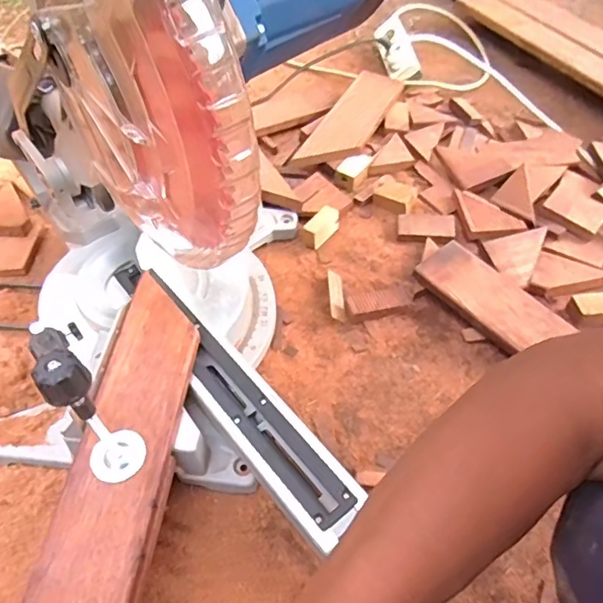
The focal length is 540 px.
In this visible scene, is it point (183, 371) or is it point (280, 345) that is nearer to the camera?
point (183, 371)

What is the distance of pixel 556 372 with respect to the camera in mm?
275

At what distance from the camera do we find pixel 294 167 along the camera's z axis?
36.03 inches

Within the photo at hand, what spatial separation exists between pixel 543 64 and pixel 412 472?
1094 mm

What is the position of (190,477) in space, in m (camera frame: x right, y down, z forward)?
(-0.118, 0.187, 0.577)

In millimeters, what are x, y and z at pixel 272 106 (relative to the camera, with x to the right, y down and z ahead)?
(-53, -364, 1008)

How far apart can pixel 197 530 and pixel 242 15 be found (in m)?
0.485

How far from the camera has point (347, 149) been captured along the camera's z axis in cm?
90.6

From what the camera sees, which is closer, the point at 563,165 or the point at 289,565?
the point at 289,565

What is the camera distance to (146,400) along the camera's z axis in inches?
21.90

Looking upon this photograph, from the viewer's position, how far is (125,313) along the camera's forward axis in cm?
62.3

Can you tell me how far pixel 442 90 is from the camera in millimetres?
1074

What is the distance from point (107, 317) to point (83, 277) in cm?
8.6

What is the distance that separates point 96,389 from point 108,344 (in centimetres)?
5.5

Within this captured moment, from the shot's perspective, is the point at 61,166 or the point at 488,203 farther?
the point at 488,203

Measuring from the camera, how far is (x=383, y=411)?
0.660 meters

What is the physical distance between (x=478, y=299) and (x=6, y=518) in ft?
2.019

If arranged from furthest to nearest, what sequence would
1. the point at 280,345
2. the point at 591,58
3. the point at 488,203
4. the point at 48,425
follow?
the point at 591,58 → the point at 488,203 → the point at 280,345 → the point at 48,425

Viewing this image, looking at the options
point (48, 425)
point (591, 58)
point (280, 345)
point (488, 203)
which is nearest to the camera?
point (48, 425)

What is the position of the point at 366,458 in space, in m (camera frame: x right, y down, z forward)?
(0.076, 0.182, 0.626)

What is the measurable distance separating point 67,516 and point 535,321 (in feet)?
1.893

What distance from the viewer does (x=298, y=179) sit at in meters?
0.920

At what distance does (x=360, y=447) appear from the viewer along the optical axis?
63.3 centimetres
